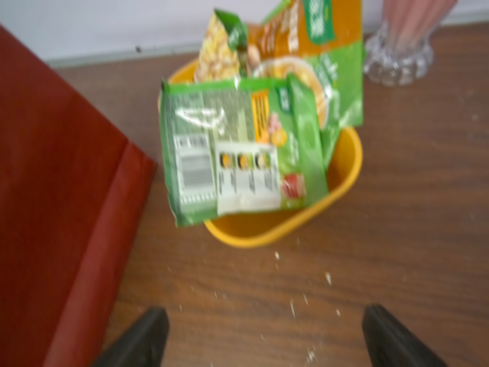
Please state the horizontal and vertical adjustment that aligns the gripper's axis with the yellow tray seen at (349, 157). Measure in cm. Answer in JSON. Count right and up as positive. {"right_cm": 9.5, "up_cm": 1.9}
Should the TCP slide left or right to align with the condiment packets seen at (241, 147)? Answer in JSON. {"value": "left"}
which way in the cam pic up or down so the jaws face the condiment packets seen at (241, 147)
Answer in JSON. {"value": "up"}
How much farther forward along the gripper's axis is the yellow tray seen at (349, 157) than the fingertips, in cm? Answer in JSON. {"value_cm": 14.5}
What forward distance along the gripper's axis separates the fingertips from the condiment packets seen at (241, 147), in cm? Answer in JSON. {"value_cm": 14.0}
